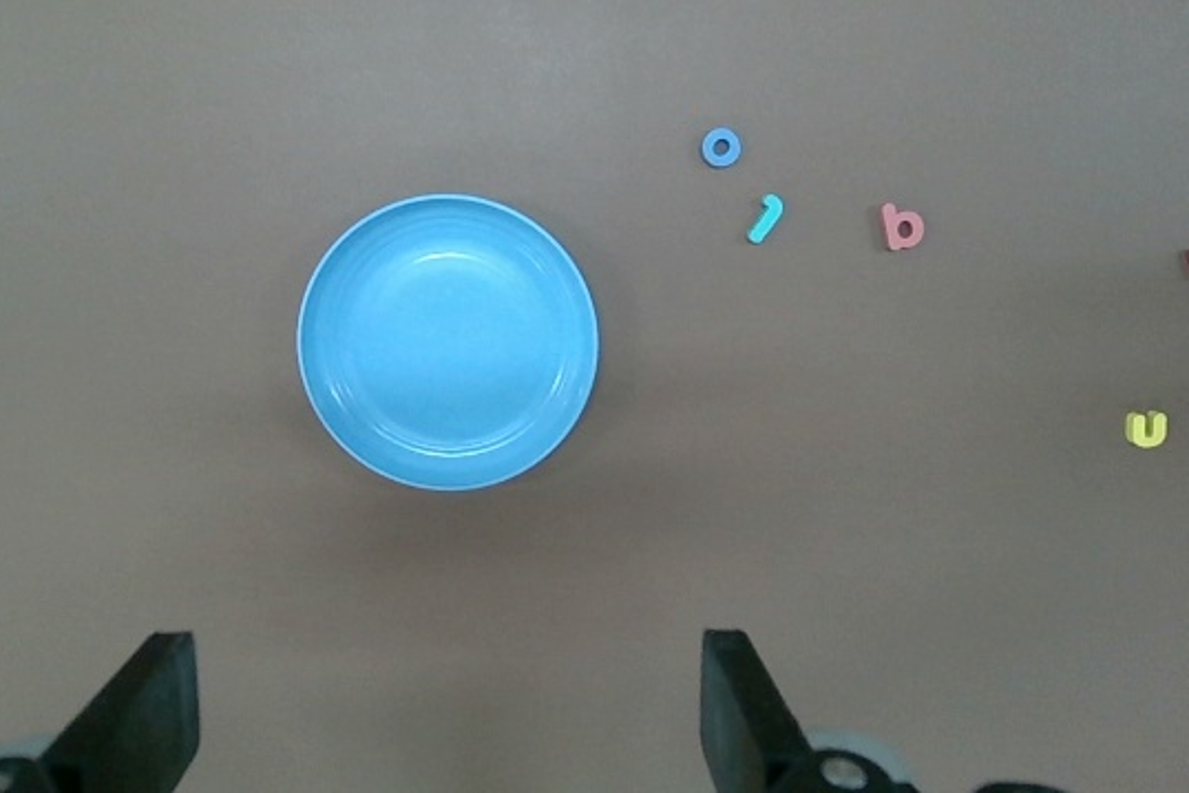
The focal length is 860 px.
| the blue plate measured width | 19.7 cm. |
| the blue plate camera depth | 58.1 cm. |
